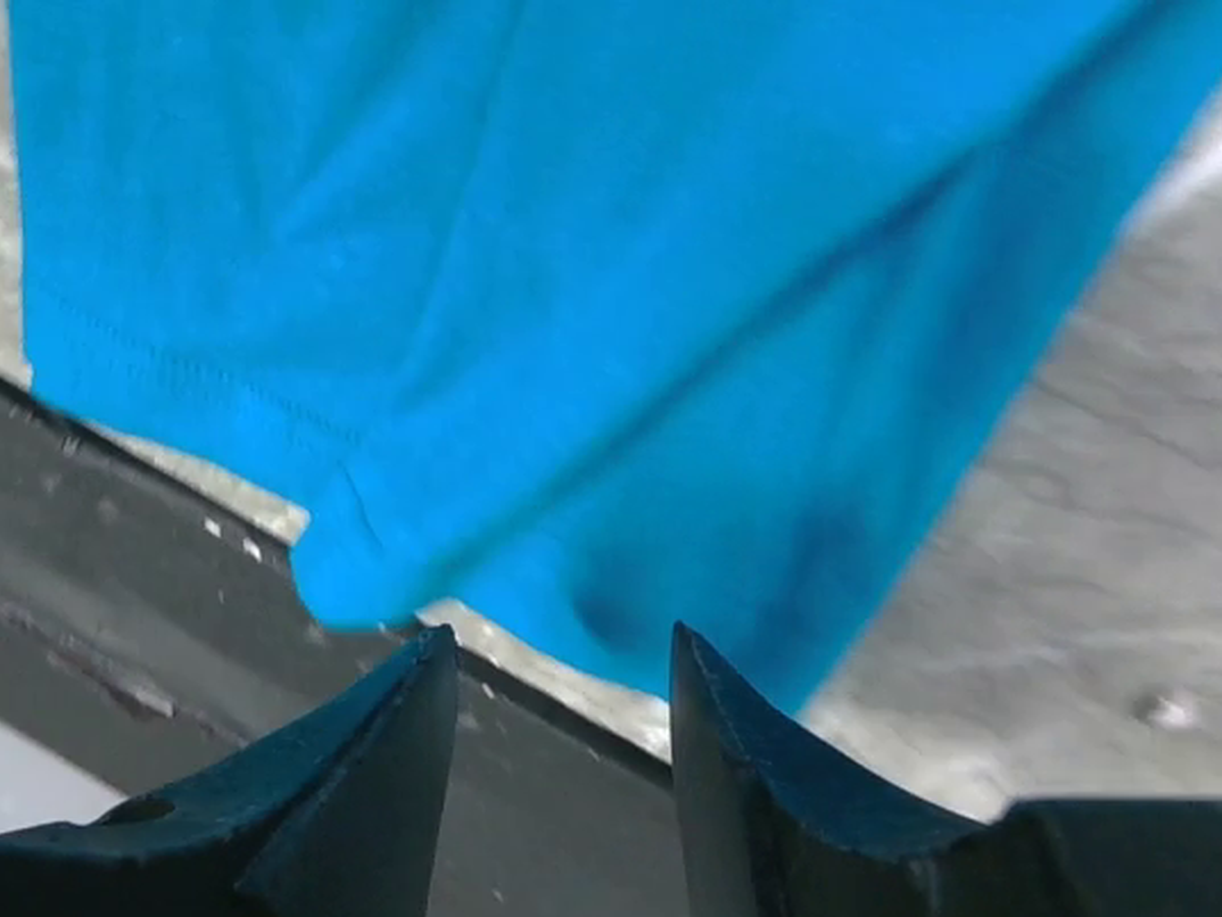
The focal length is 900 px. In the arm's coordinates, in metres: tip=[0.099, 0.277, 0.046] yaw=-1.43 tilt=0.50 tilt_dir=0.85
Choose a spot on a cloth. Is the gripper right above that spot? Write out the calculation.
Cloth: pixel (622, 319)
Where the gripper would land: (608, 579)
Gap right in the image: about 0.002 m
Gap up in the image: about 0.049 m
Image right, in the arm's axes = (cos(yaw), sin(yaw)) = (cos(-1.43), sin(-1.43)) = (0.140, -0.990)
Image up, in the arm's axes = (-sin(yaw), cos(yaw)) = (0.990, 0.140)
Move = gap right * image right + gap up * image up = 0.002 * (0.140, -0.990) + 0.049 * (0.990, 0.140) = (0.049, 0.005) m
New position = tip + move = (0.099, 0.277) + (0.049, 0.005) = (0.148, 0.282) m
Length of the move = sqrt(0.049^2 + 0.005^2) = 0.049 m
Lined up (within 0.02 m)? 0.049 >= 0.02, so no
